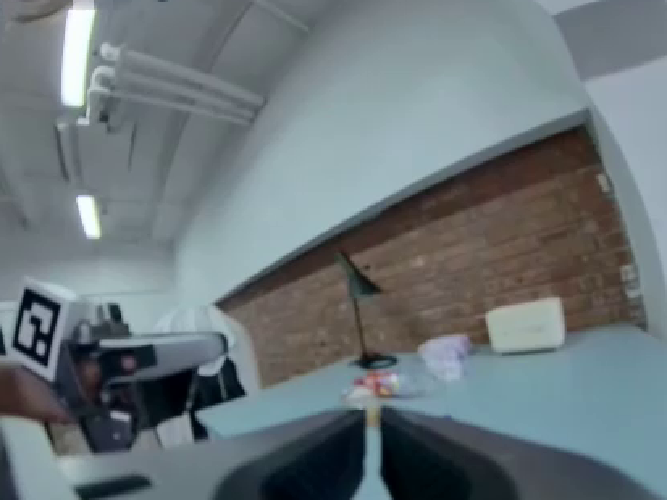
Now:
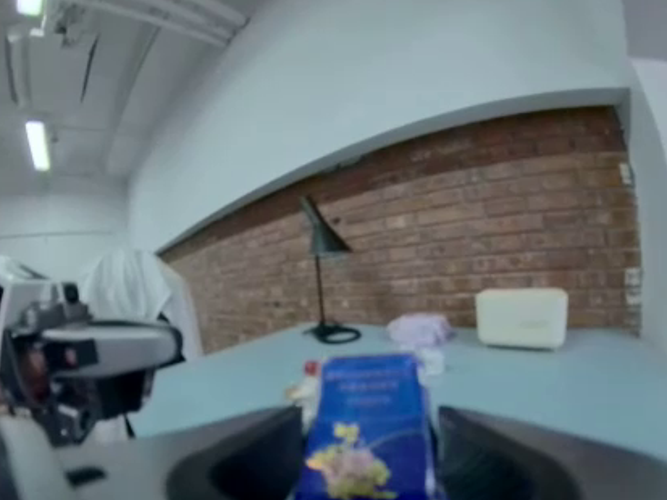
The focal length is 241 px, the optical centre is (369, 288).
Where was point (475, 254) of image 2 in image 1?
[485, 279]
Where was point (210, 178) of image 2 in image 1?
[254, 240]
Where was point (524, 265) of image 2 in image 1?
[527, 281]
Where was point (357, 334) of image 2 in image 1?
[394, 360]
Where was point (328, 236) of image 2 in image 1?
[361, 281]
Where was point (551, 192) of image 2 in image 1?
[540, 215]
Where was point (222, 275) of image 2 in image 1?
[271, 323]
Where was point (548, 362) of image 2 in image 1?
[552, 362]
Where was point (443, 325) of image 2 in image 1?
[464, 342]
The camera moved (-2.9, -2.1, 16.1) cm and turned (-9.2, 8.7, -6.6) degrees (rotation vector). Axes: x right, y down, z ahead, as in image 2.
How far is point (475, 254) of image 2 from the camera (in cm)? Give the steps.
Match in image 1: (485, 279)
Lens distortion: too large to triangulate
Depth by eye ≈ 72.5 cm
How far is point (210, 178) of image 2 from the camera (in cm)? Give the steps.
Match in image 1: (254, 240)
Lens distortion: too large to triangulate
Depth by eye ≈ 126.0 cm
